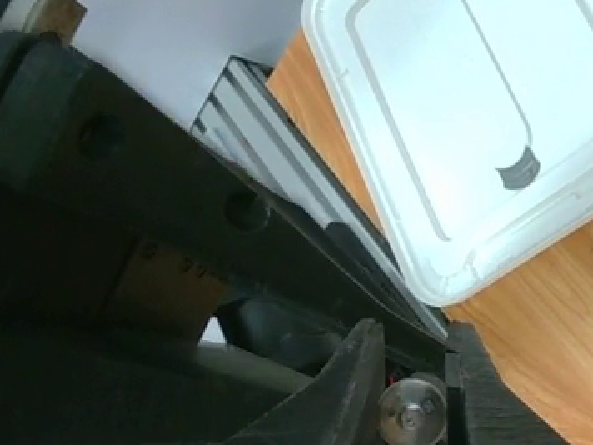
* **the point at (265, 155) observed depth:** 66 centimetres
* **the point at (29, 182) observed depth:** 12 centimetres
* **the point at (475, 422) observed depth:** 9 centimetres
